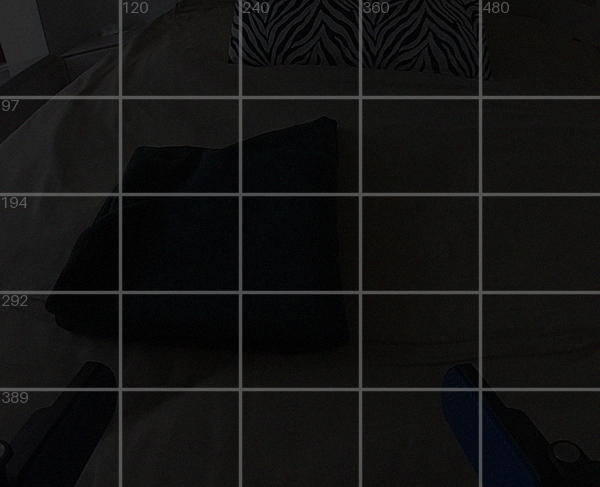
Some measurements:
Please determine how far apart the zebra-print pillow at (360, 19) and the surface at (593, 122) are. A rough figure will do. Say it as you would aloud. Twenty-two inches
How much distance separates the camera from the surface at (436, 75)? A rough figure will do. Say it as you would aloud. Thirty-one inches
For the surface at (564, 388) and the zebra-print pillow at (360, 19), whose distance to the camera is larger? The zebra-print pillow at (360, 19)
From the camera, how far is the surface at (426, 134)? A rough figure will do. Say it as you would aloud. Twenty-three inches
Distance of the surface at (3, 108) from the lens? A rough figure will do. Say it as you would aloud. Fifty inches
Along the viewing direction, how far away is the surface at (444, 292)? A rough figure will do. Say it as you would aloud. Fourteen inches
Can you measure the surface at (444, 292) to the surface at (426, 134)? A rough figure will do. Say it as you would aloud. Twelve inches
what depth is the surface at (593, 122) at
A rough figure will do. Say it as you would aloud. Twenty-six inches
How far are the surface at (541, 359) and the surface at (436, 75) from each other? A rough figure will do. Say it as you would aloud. Twenty-six inches
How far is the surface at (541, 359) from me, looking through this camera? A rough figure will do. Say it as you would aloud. Twelve inches
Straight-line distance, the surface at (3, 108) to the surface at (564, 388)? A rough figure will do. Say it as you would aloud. Seventy-five inches
